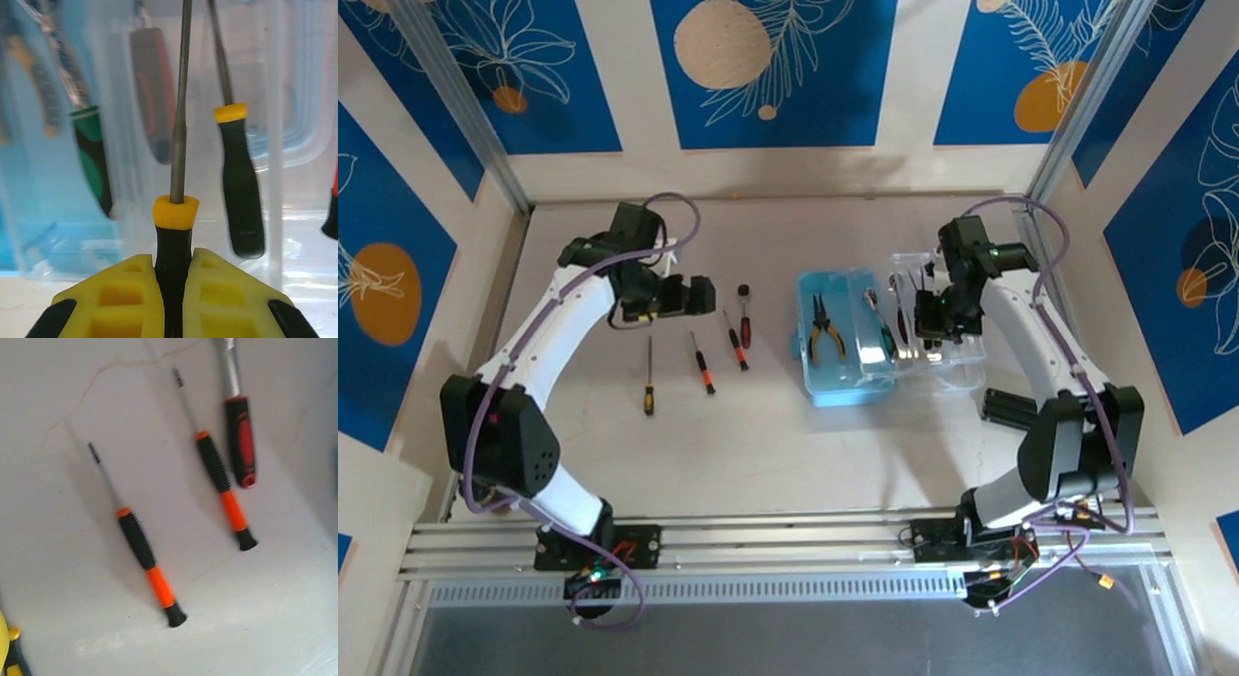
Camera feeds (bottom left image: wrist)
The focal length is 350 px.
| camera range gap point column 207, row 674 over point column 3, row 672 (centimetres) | 4 |
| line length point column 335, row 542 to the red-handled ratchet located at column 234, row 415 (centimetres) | 14 |
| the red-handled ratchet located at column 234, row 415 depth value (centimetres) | 24 |
